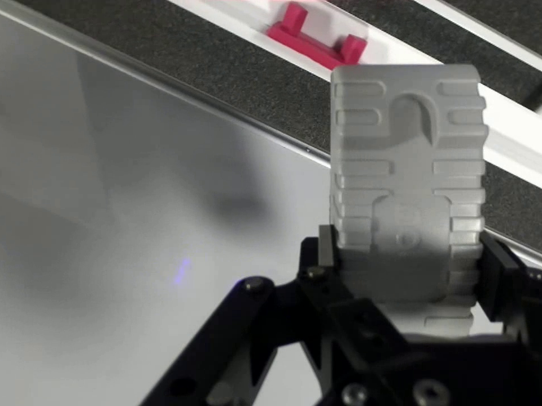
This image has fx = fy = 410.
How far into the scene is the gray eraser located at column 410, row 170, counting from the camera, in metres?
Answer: 0.145 m
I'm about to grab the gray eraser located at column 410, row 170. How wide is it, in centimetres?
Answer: 5.4 cm
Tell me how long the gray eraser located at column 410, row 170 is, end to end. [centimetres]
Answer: 8.6 cm
